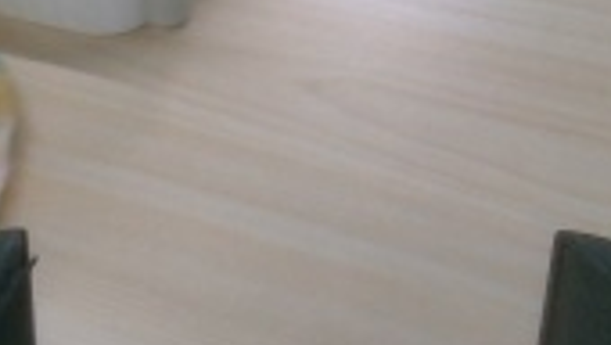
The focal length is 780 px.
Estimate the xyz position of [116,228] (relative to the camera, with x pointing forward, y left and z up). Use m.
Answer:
(0.230, 0.057, -0.017)

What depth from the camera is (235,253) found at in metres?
0.23

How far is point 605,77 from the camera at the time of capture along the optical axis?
27.8 cm

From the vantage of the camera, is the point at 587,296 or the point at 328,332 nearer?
the point at 587,296

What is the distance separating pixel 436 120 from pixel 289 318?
88mm

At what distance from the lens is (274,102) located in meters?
0.27

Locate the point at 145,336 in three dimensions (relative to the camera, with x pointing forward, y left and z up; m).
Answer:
(0.208, 0.044, -0.045)

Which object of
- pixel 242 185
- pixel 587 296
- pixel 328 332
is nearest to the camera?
pixel 587 296

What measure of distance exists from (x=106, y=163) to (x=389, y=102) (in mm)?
96

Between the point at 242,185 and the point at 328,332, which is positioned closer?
the point at 328,332

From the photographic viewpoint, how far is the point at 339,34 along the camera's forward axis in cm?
28.7

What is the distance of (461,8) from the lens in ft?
0.97

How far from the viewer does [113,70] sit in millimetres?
271

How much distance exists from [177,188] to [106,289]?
0.134ft

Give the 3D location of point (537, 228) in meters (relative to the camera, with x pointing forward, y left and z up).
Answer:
(0.238, -0.067, -0.017)

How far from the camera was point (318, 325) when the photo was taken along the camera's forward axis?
0.703 feet

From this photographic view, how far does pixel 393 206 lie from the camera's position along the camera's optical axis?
0.24 m

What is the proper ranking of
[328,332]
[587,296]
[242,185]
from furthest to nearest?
[242,185]
[328,332]
[587,296]

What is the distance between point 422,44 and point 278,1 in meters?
0.06

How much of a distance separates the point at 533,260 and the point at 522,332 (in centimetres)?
2.4

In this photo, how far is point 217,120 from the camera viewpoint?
0.851ft
